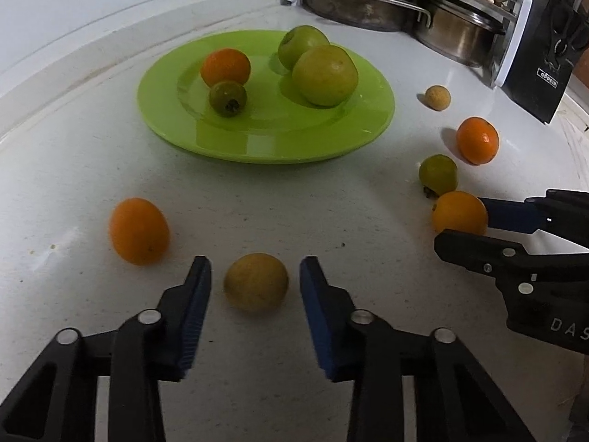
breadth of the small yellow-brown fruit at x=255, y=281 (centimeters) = 2.9
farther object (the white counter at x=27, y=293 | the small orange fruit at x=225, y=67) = small orange fruit
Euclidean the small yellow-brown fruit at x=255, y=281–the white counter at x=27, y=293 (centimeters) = 14.2
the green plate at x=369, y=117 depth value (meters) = 0.200
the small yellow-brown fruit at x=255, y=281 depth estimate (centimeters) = 11.7
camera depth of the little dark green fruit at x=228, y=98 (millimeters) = 198
